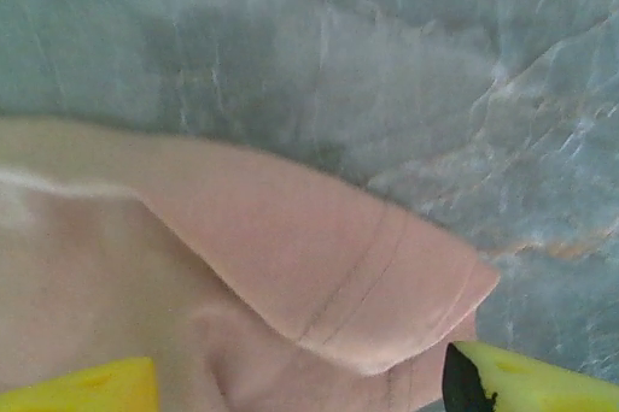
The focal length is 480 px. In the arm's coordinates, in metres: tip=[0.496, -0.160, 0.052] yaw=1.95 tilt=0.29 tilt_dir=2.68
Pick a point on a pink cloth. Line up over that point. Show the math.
Pink cloth: at (296, 305)
Spot straight below the gripper: (287, 337)
Offset right in the image ≈ 0.002 m
Offset up in the image ≈ 0.007 m
Image right, in the arm's axes = (cos(yaw), sin(yaw)) = (cos(1.95), sin(1.95)) = (-0.370, 0.929)
Image up, in the arm's axes = (-sin(yaw), cos(yaw)) = (-0.929, -0.370)
Move = offset right × image right + offset up × image up = 0.002 × (-0.370, 0.929) + 0.007 × (-0.929, -0.370) = (-0.007, -0.001) m
New position = tip + move = (0.496, -0.160) + (-0.007, -0.001) = (0.489, -0.161) m
Distance to move = √((-0.007)² + (-0.001)²) = 0.007 m
Lined up before the move (within 0.02 m)? 0.007 < 0.02, so yes
